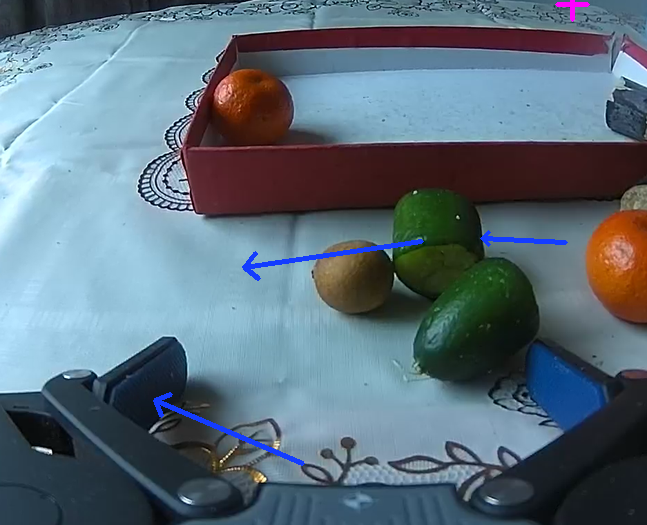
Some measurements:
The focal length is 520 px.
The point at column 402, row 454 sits 13.4 cm from the camera.
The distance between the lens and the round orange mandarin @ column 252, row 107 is 25.0 cm.
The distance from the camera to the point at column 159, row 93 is 35.6 cm.
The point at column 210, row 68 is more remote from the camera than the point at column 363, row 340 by 22.8 cm.
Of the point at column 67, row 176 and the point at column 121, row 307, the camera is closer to the point at column 121, row 307.
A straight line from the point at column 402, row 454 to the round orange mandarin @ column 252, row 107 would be 18.4 cm long.
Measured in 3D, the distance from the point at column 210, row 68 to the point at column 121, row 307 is 27.7 cm.
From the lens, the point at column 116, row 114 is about 33.0 cm away.
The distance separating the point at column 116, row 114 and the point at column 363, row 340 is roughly 25.9 cm.
